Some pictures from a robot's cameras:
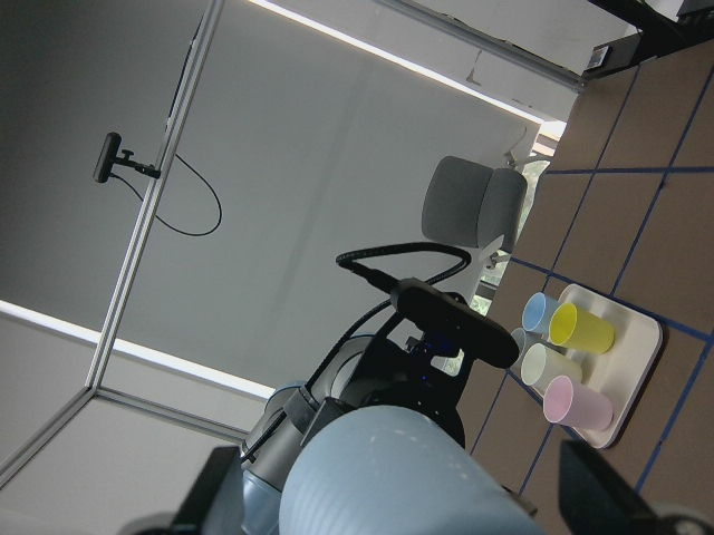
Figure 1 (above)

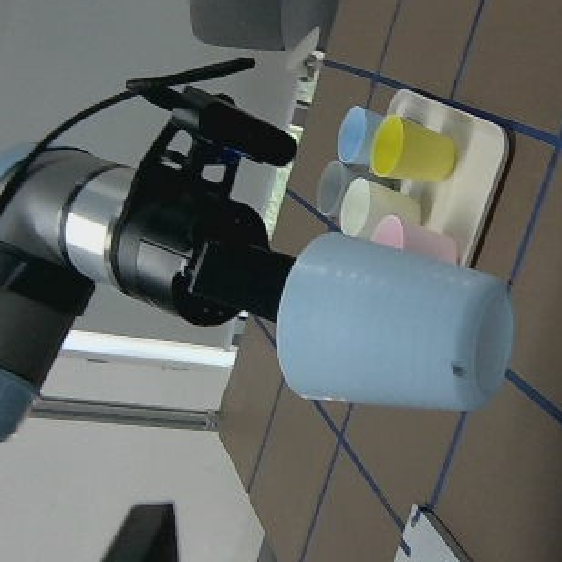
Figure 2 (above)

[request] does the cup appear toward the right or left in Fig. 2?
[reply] right
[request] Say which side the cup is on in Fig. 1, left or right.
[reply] right
